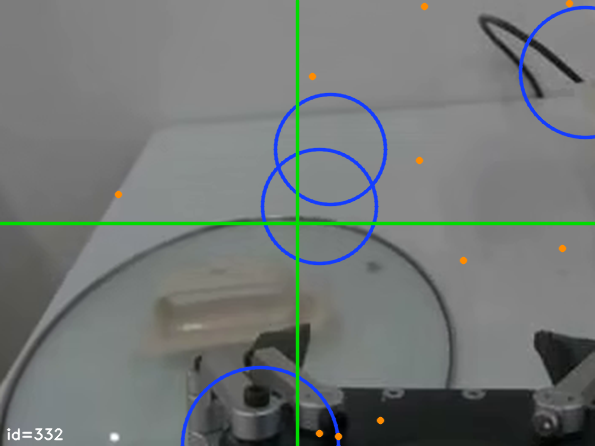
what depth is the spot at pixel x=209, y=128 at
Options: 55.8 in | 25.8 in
25.8 in
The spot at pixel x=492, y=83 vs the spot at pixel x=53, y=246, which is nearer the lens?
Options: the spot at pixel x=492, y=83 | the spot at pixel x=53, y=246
the spot at pixel x=492, y=83
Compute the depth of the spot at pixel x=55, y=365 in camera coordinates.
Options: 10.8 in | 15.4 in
15.4 in
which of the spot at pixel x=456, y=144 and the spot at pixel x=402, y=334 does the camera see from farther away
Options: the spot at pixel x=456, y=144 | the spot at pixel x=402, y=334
the spot at pixel x=456, y=144
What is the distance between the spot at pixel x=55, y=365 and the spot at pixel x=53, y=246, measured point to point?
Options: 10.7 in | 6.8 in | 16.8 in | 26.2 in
16.8 in
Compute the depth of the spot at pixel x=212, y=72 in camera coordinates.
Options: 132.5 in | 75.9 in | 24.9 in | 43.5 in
24.9 in
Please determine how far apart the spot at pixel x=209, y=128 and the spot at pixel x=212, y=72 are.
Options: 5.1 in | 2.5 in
2.5 in
